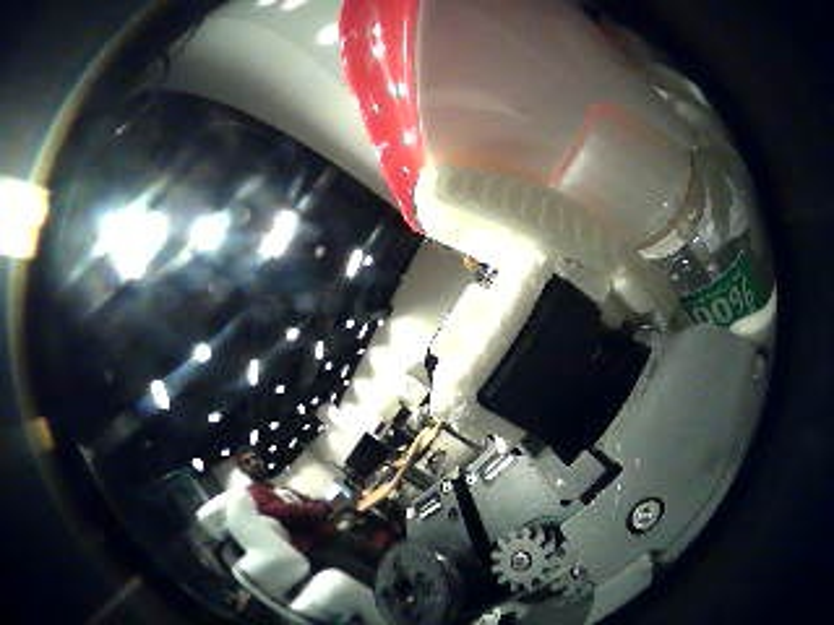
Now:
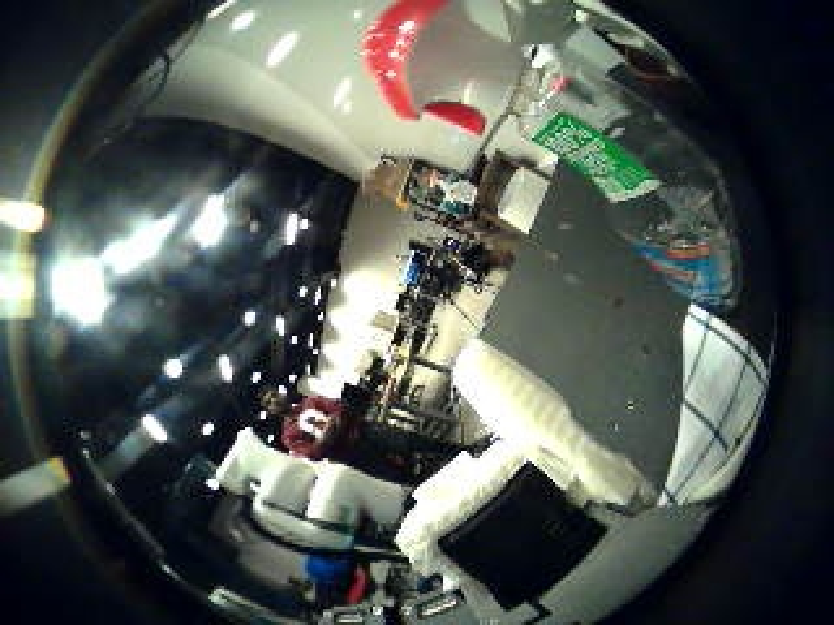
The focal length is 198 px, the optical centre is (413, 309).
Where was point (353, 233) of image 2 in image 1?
[412, 276]
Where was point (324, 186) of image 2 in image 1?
[393, 228]
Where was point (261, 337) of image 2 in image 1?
[297, 354]
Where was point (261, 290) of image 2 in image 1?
[310, 311]
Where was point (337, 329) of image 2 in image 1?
[373, 367]
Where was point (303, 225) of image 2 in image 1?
[367, 261]
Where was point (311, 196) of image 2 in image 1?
[376, 233]
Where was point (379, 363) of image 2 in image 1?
[404, 413]
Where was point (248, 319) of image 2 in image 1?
[290, 334]
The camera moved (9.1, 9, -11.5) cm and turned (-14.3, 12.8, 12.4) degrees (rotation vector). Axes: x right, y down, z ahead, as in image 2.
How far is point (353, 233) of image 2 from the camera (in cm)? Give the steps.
In image 1: (412, 276)
Lens distortion: small
Without the rotation = (412, 276) rotated by (14.3, -12.8, -12.4) degrees = (351, 226)
Shift in y = 226 - 233 = -7 px, too small to triangulate
Depth by eye ≈ 559.3 cm
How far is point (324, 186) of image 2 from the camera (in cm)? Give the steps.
In image 1: (393, 228)
Lens distortion: too large to triangulate
Depth by eye ≈ 409.8 cm
